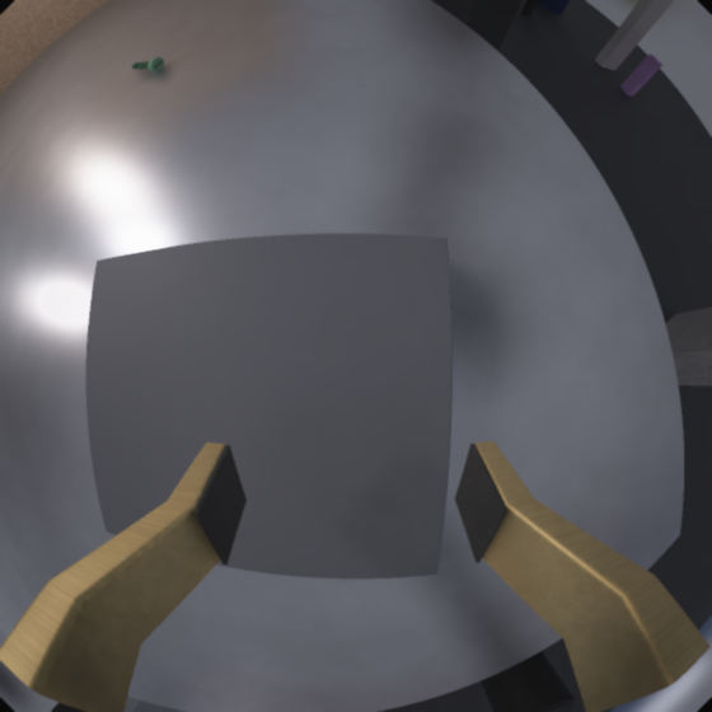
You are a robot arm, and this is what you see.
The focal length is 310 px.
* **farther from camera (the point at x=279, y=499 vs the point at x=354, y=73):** the point at x=354, y=73
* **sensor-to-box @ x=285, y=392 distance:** 116 mm
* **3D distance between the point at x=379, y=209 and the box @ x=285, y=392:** 102 mm
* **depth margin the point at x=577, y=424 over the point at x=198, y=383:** 25 mm
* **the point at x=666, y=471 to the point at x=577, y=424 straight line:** 129 mm
